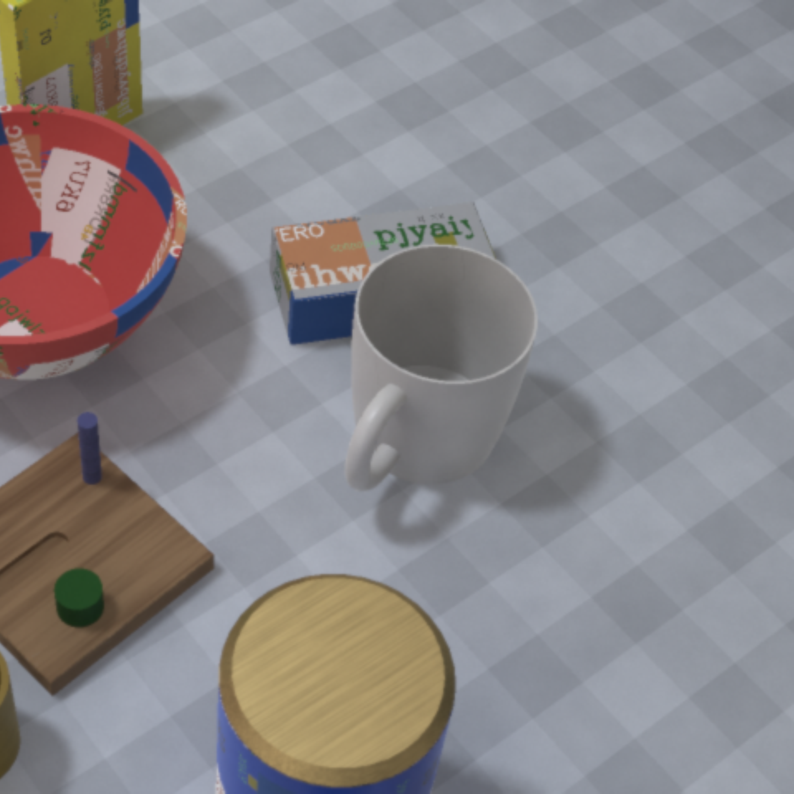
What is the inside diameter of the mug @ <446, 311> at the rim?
around 2.7 inches
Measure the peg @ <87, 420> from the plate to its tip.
around 1.5 inches
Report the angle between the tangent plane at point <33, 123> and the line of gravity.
around 9°
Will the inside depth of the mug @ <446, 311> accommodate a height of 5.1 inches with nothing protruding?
no
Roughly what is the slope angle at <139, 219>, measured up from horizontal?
around 63°
